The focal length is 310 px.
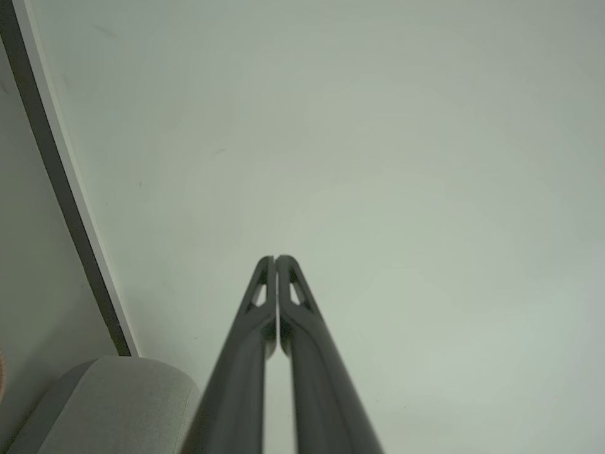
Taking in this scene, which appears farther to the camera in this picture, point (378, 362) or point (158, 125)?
point (378, 362)

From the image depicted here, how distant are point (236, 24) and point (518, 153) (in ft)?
1.904

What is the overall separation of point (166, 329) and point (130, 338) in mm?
120

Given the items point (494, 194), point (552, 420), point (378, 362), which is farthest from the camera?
point (552, 420)

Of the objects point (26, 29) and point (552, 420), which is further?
point (552, 420)

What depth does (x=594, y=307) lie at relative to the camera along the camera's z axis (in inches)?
33.26

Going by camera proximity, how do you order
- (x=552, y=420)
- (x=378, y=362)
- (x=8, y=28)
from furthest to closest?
(x=552, y=420) → (x=378, y=362) → (x=8, y=28)

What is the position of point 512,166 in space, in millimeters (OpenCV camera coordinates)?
(418, -120, 652)

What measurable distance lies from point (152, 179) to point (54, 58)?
0.270m

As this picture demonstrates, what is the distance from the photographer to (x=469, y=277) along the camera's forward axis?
0.785 m

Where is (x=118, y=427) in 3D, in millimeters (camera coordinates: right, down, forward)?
(-331, 365, 498)

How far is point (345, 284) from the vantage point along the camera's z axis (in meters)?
0.785

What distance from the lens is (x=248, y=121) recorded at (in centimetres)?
58.3

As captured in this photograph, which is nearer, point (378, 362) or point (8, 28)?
point (8, 28)

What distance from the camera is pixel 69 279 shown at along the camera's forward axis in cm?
66.8

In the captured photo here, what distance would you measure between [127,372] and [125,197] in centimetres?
38.1

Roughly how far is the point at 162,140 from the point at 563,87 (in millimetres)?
744

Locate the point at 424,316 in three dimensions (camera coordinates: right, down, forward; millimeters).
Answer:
(325, 240, 844)

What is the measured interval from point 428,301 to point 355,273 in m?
0.215

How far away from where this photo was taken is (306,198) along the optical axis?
0.668 meters

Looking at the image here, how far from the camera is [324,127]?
1.965 ft

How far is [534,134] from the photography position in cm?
62.2

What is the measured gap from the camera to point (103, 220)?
2.178 ft
